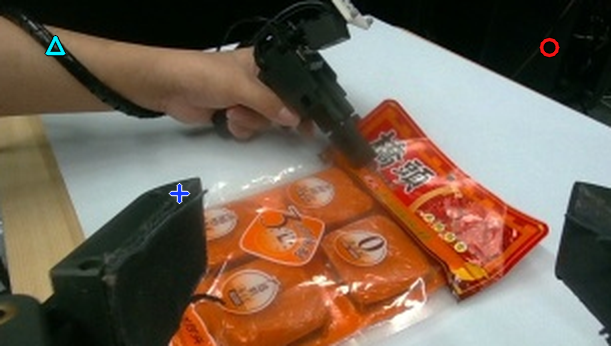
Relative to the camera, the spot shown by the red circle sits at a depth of 1473 millimeters.
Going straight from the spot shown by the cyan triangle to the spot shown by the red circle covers 1573 millimeters.
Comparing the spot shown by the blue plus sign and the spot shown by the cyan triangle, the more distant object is the spot shown by the cyan triangle.
